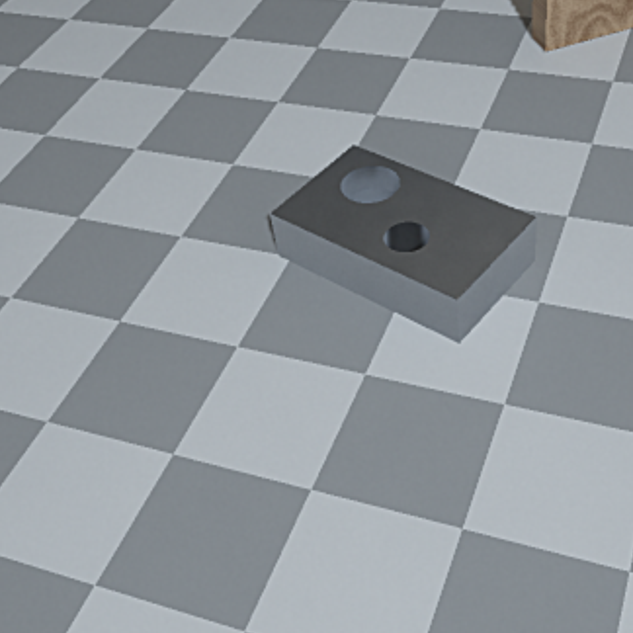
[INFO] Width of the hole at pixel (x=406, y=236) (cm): 1.5 cm
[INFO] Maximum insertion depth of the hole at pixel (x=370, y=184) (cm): 1.0 cm
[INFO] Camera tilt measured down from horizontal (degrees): 45°
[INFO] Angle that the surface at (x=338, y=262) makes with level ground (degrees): 90°
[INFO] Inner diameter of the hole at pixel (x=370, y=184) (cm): 2.0 cm
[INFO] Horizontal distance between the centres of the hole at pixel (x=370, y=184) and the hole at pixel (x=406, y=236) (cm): 3.1 cm
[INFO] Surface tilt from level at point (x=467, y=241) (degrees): 0°
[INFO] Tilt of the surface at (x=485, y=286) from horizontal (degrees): 89°
